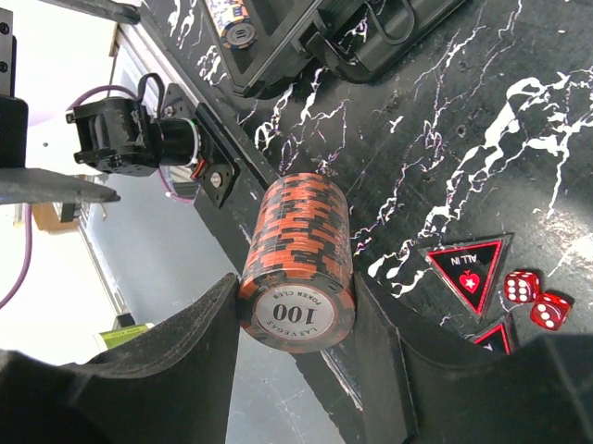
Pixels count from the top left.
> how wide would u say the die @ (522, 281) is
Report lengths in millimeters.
23 millimeters.
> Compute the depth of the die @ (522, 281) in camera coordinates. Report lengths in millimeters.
260 millimeters.
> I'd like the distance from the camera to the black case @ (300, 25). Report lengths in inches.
12.6 inches.
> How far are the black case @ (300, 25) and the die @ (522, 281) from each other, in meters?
0.252 meters.
